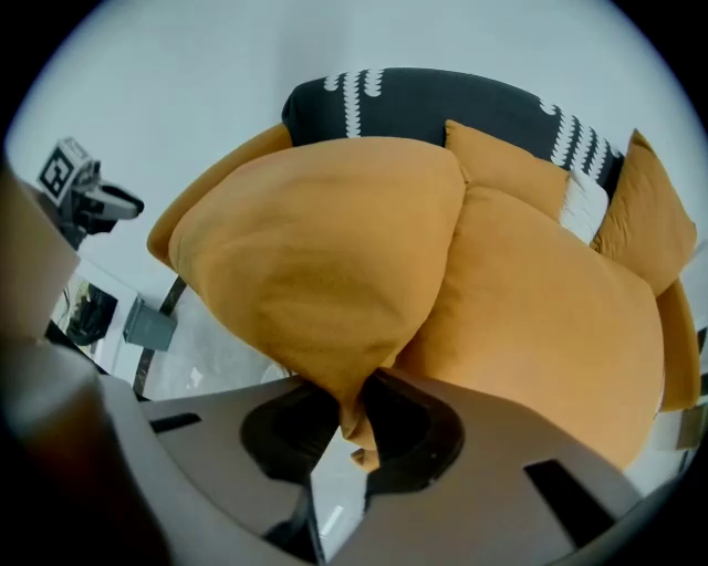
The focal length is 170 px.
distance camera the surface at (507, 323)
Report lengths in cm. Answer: roughly 10.7 centimetres
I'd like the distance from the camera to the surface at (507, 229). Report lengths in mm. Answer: roughly 142 millimetres
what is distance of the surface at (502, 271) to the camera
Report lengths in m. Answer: roughly 0.126 metres
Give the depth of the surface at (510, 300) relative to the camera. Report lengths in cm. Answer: roughly 11.3 centimetres
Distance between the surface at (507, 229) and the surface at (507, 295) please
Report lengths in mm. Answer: roughly 83 millimetres
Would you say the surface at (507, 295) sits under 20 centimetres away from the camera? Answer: yes
